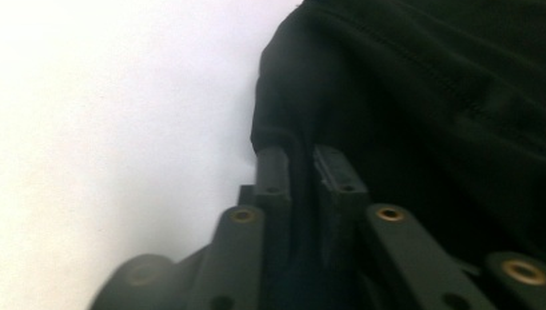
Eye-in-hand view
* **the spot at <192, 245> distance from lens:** 123 millimetres
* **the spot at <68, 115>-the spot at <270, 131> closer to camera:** The spot at <270, 131>
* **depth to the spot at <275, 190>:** 78 millimetres
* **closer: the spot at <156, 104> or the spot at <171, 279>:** The spot at <171, 279>
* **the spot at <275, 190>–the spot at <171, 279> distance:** 34 millimetres
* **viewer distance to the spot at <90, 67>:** 150 millimetres
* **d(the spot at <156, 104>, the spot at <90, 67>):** 43 millimetres
